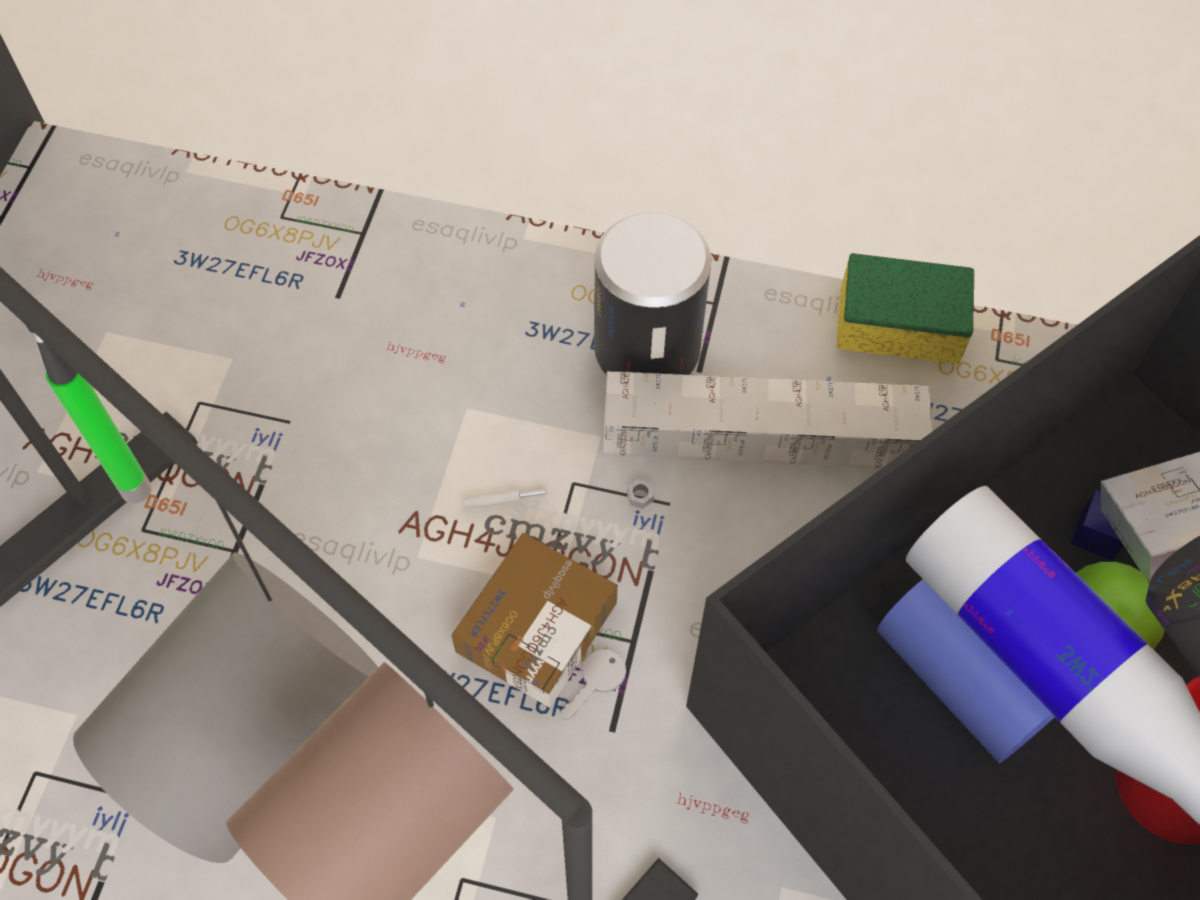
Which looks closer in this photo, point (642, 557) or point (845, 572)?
point (845, 572)

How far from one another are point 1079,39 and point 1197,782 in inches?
65.35

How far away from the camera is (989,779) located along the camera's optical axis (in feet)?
2.69

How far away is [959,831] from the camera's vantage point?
31.73 inches

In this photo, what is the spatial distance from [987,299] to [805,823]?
1220 millimetres

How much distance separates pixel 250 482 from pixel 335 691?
34.6 centimetres

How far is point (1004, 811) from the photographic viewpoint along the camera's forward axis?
2.663 feet

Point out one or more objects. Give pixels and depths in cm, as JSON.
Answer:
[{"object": "box", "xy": [762, 419], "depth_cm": 89.8}, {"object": "mug", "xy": [219, 707], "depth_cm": 58.6}]

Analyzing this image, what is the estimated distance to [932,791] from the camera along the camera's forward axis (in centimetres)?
81.7

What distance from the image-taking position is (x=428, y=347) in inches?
38.18

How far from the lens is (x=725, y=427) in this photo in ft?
2.94

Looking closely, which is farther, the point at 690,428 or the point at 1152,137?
the point at 1152,137

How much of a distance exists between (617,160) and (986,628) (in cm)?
134.8

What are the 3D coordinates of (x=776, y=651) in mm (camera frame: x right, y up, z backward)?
(109, -125, -859)

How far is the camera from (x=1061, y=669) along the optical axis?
0.70 m

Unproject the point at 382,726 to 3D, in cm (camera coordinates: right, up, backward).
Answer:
(-7.6, -9.7, -48.5)

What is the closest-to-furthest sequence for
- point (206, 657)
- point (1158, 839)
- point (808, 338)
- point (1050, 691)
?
point (206, 657), point (1050, 691), point (1158, 839), point (808, 338)

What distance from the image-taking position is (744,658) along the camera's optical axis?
0.70m
